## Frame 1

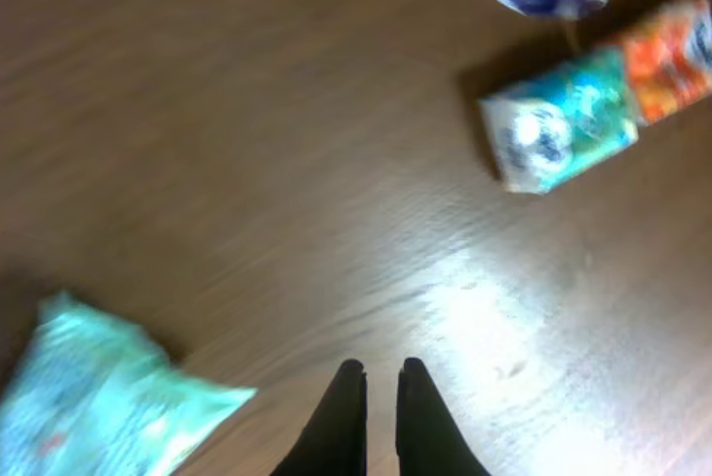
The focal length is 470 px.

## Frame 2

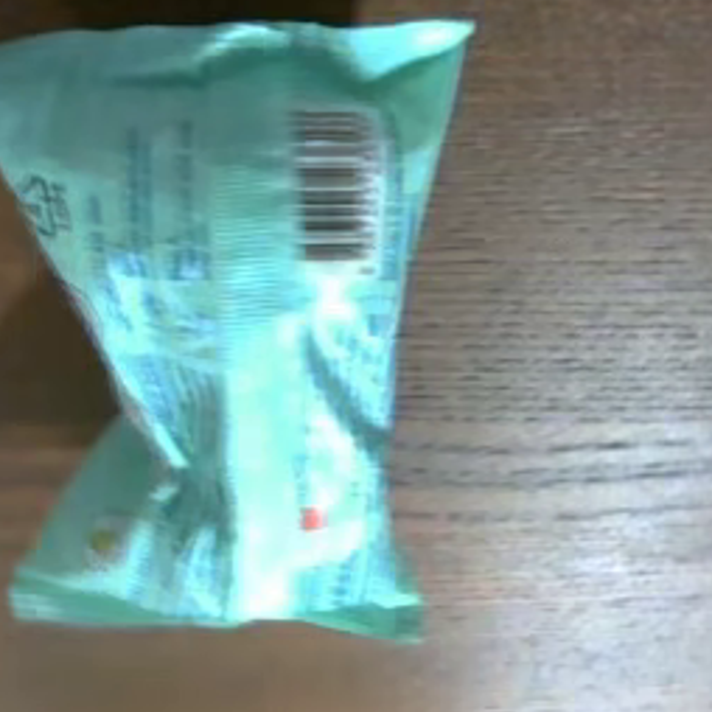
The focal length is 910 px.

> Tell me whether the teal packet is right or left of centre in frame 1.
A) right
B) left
A
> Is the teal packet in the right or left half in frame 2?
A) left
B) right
A
